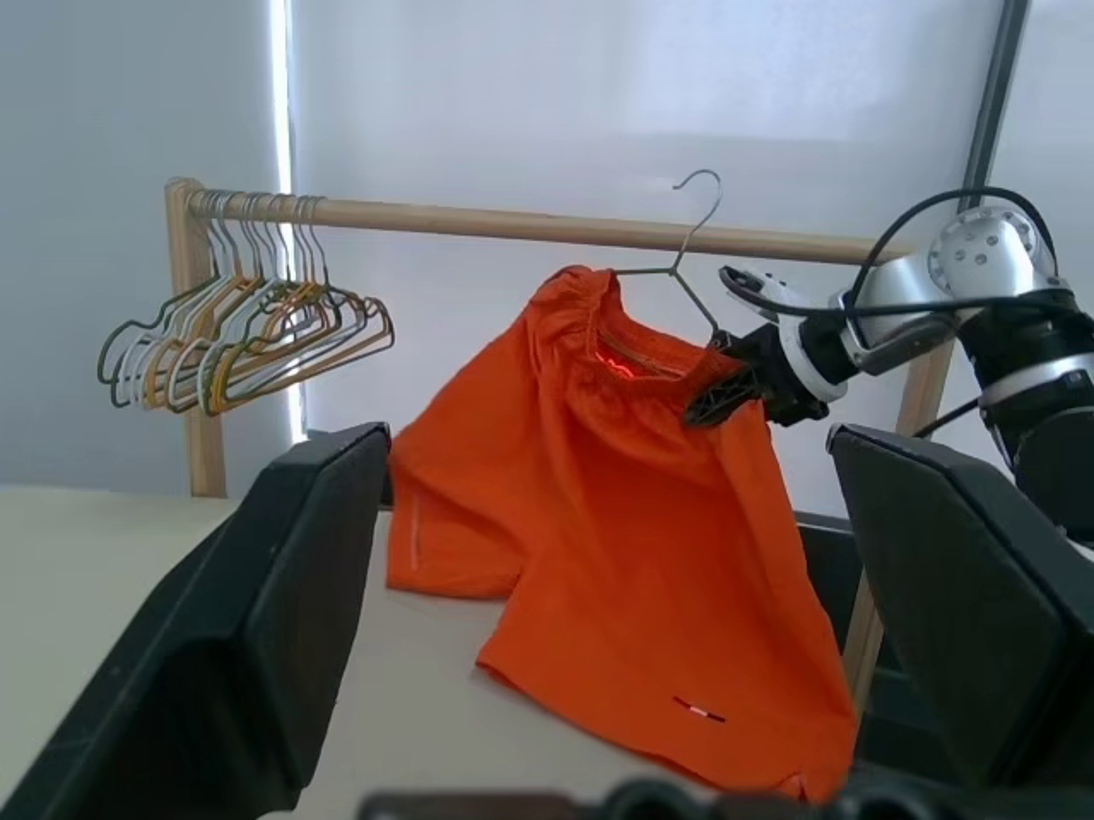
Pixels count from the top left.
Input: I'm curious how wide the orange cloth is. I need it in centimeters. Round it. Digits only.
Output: 25
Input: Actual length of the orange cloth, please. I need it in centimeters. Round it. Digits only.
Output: 41
